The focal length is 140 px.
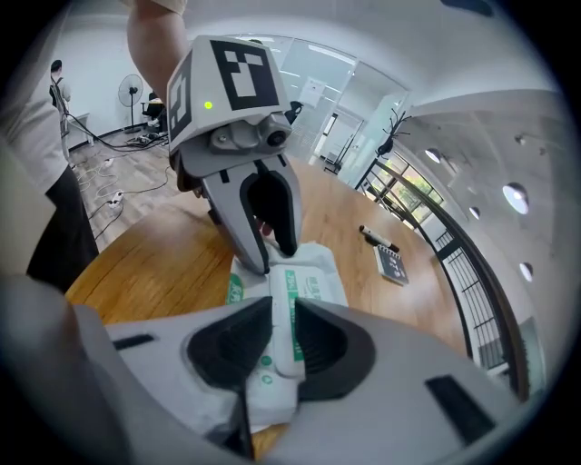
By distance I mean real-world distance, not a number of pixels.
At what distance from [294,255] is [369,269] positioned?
188 mm

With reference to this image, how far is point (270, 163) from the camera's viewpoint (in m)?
0.129

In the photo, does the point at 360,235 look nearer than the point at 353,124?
Yes

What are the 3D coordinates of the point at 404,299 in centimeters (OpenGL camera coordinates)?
(25.9, -14.7, -22.1)

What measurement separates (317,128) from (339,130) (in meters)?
2.700

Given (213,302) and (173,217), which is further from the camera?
(173,217)

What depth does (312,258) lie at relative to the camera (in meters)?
0.157

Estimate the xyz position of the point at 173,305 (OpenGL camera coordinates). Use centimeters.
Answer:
(-11.6, -7.9, -11.0)

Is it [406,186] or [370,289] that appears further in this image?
[406,186]

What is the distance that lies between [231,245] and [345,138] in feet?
17.177

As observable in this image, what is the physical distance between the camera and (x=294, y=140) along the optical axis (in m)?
2.222

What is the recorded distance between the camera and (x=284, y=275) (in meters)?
0.133

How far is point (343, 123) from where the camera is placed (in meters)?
3.591

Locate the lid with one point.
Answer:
(283, 331)

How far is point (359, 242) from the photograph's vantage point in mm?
296

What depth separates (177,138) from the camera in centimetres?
7.4

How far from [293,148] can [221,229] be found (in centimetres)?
270.0

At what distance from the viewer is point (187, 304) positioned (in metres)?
0.117
